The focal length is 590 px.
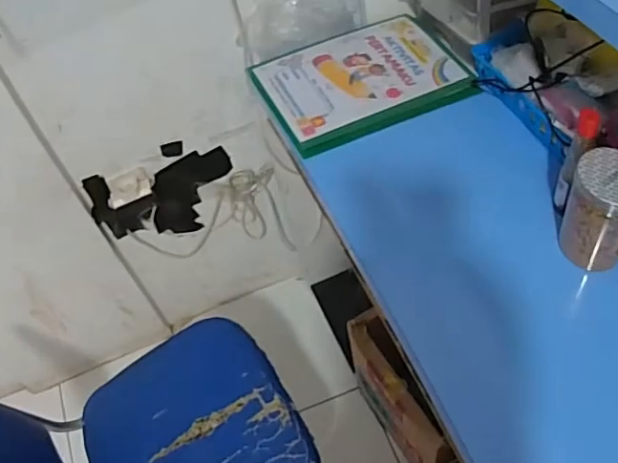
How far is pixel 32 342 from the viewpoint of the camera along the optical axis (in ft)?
4.647

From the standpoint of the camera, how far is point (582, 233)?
2.116 feet

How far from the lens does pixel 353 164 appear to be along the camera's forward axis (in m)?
0.839

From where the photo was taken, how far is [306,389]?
1.416m

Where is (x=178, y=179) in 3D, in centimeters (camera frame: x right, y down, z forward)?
(-27.5, -11.3, 123.2)

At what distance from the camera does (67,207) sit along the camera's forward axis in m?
1.174

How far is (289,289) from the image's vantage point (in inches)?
61.16

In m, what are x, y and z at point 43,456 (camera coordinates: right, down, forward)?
(-0.460, 0.375, 0.883)

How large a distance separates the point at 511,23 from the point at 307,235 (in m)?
0.690

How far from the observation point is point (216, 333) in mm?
1042

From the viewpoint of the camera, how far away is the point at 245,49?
105.6cm

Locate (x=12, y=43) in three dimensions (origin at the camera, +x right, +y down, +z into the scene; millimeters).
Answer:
(-516, -350, 912)

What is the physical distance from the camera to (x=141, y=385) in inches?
39.62
